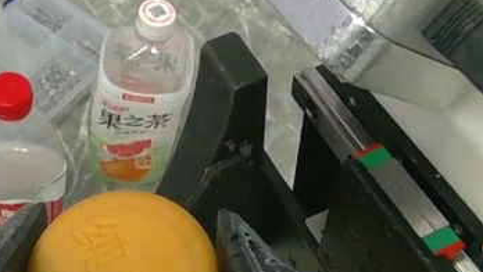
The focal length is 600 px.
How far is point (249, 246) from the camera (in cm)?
11.4
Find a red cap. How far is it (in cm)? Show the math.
Pixel: (9, 86)
Edge pixels: (9, 72), (9, 120)
Size in pixels = 120 - 72 = 48 px
True size ≈ 3.2 cm
Distance = focal length * true size / size in pixels = 600 * 3.2 / 48 = 40.0 cm
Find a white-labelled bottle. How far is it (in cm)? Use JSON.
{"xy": [17, 149], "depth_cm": 45.6}
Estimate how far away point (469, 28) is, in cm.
8.8
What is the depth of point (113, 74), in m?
0.497
